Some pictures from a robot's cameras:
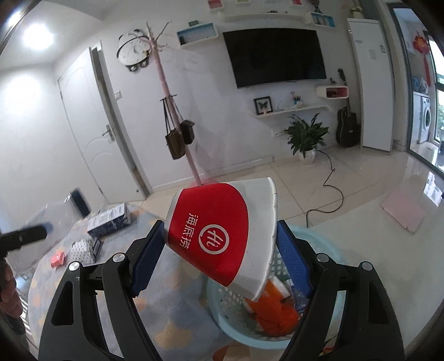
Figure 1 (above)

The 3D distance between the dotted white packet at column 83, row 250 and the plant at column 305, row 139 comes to 1.73 m.
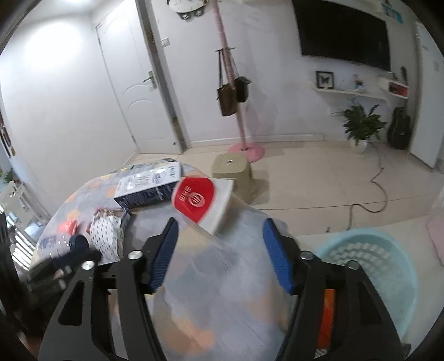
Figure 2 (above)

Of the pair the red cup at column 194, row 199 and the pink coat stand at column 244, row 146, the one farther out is the pink coat stand.
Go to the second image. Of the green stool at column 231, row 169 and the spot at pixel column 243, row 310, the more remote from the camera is the green stool at column 231, row 169.
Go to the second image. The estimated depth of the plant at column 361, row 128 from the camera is 1.08 m.
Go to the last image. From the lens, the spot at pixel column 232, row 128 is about 1.72 m away.
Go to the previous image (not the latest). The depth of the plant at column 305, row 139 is 1.47 m.
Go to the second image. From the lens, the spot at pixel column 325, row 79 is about 1.16 m away.
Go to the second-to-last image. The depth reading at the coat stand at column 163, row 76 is 1.22 m.
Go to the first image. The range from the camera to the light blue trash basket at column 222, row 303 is 0.27 m.
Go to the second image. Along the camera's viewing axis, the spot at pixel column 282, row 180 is 1.28 m out.
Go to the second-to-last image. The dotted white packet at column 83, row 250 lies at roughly 0.27 m from the camera.
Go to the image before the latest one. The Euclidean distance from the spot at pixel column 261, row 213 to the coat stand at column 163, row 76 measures 1.54 m.
